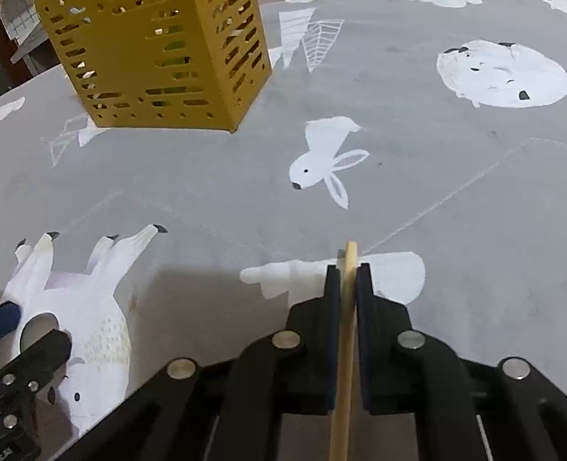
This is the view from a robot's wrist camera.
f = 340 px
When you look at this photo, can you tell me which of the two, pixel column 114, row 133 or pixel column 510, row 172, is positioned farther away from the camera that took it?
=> pixel column 114, row 133
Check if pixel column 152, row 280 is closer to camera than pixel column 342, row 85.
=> yes
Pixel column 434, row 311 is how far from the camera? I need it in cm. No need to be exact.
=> approximately 13 centimeters
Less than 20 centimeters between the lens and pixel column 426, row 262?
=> yes
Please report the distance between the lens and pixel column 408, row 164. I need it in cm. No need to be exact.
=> approximately 17 centimeters
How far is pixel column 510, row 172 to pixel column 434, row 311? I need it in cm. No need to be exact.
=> approximately 9 centimeters
